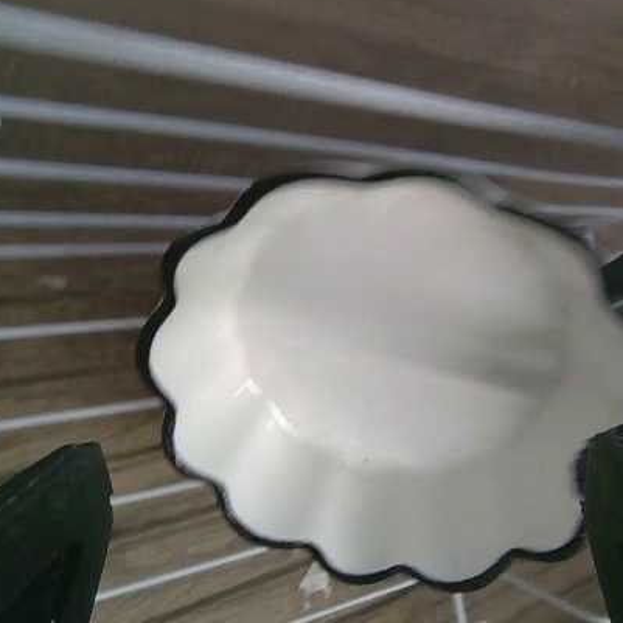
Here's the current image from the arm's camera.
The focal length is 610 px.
What distance lies between the cream scalloped-rim bowl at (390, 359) and the tips of the gripper (m)? Roughly is fine.

0.11 m.

